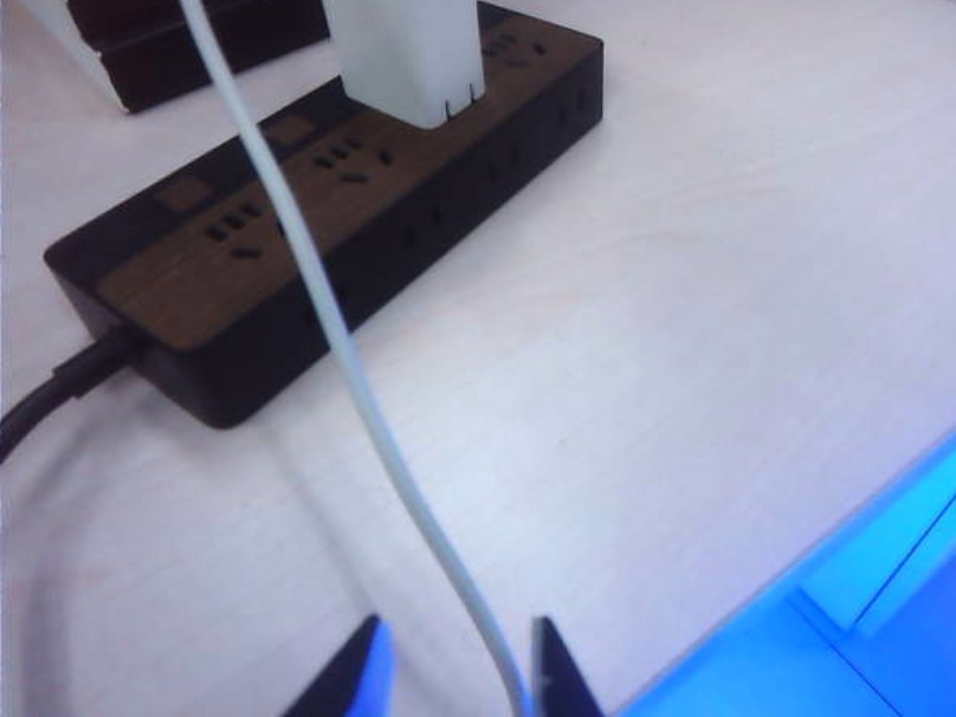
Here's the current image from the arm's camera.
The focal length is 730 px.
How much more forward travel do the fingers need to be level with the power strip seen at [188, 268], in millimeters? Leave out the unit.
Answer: 115
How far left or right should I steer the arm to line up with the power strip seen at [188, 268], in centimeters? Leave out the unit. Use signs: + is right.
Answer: -8.3
